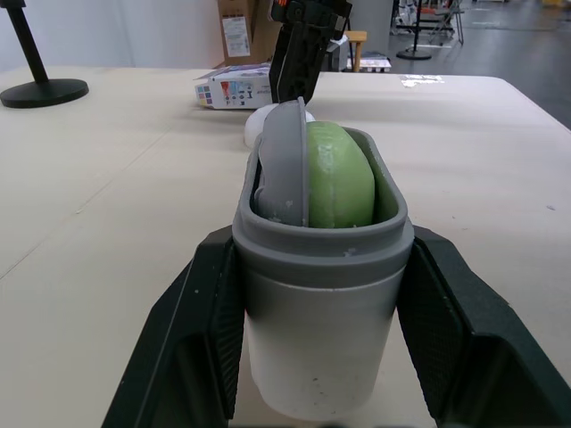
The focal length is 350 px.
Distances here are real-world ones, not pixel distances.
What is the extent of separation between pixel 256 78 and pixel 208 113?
2.89 inches

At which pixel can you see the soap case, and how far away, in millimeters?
[321,294], 71 millimeters

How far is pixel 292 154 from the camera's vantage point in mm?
78

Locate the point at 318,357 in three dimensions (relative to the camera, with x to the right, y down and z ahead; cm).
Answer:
(0.7, 3.4, 8.3)

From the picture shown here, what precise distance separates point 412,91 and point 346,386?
0.465 meters

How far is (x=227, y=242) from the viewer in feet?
0.255

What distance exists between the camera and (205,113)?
16.27 inches

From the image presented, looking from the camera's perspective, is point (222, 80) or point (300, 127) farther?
point (222, 80)

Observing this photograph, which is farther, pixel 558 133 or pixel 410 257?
pixel 558 133

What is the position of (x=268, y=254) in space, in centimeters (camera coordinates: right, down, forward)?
(-0.4, 0.8, 7.1)

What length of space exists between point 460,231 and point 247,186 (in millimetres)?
180

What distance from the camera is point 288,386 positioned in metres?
0.092

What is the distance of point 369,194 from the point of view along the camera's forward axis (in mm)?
83

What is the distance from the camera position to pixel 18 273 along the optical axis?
0.195 meters

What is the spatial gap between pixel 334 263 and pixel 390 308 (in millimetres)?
24

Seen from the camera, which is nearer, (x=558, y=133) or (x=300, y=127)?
(x=300, y=127)

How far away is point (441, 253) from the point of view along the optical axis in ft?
0.240

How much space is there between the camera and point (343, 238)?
0.068 metres
